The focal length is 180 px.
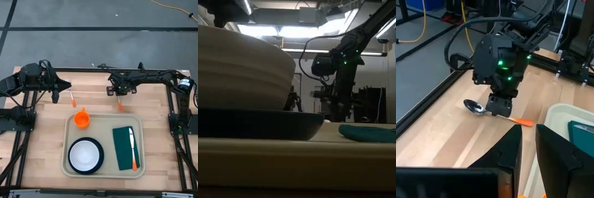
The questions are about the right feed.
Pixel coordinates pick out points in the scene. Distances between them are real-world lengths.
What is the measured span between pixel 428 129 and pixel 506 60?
10.28 inches

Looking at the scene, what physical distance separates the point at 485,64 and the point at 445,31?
272.7 centimetres

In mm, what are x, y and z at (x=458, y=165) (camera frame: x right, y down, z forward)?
(-79, 144, 391)

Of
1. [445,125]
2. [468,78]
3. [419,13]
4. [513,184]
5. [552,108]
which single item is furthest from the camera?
[419,13]

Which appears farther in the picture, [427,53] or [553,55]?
[427,53]

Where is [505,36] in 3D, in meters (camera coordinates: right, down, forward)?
(0.021, -0.119, 0.340)

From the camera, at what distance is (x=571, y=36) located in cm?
87.4

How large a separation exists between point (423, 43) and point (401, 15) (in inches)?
37.54

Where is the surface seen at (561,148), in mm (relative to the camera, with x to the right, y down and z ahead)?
(27, 20, 70)

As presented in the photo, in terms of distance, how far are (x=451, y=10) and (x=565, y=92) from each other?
315.5cm

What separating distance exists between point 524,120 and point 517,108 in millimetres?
50

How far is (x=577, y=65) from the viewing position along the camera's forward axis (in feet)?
2.184

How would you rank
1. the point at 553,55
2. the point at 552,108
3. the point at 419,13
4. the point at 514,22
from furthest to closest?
the point at 419,13 → the point at 553,55 → the point at 552,108 → the point at 514,22

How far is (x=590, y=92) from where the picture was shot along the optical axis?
64.6 centimetres

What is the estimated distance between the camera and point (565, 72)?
0.687 m

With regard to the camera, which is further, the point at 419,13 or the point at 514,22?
the point at 419,13

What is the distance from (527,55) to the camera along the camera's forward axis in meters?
0.374

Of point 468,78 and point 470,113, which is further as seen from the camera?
point 468,78

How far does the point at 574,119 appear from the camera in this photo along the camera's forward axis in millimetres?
530

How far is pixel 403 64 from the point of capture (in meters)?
2.074

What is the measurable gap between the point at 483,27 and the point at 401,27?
1222 mm

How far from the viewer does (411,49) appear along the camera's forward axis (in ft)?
7.572

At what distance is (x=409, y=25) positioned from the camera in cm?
275.1
